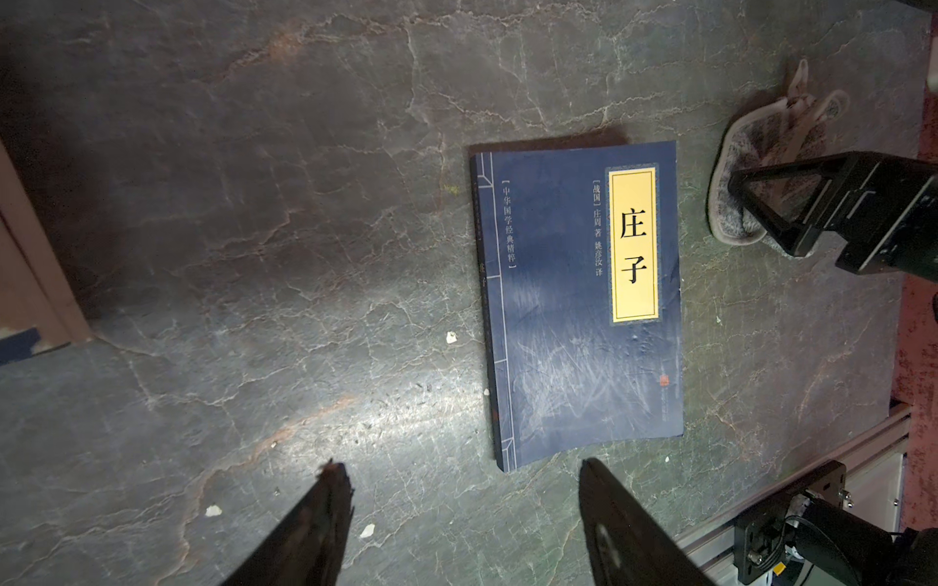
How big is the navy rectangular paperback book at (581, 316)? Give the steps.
True size ≈ 18.8 cm
Edges: (572, 149), (588, 444)
Size in pixels = √((588 - 572)² + (444 - 149)²) = 295 px
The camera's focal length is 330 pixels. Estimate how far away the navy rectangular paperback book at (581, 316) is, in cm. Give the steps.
Depth = focal length · true size / size in pixels = 330 · 18.8 / 295 = 21.0 cm
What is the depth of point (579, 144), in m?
0.23
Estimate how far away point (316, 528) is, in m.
0.07
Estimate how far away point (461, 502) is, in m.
0.22
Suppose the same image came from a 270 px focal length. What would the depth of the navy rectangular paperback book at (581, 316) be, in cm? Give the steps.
Depth = focal length · true size / size in pixels = 270 · 18.8 / 295 = 17.2 cm
